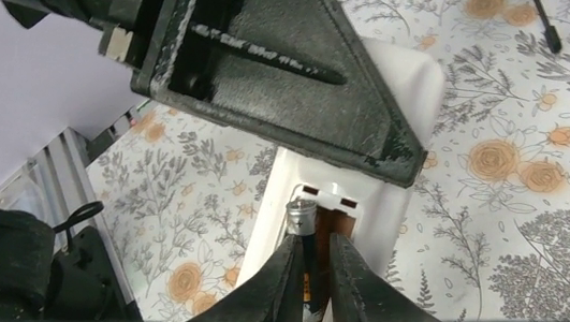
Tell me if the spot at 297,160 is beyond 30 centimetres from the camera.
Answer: No
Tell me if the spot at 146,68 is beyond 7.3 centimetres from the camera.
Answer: Yes
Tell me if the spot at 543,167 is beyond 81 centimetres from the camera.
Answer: No
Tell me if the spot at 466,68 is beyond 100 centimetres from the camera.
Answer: No
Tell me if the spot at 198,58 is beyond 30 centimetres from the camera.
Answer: No
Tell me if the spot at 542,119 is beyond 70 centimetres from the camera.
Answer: No
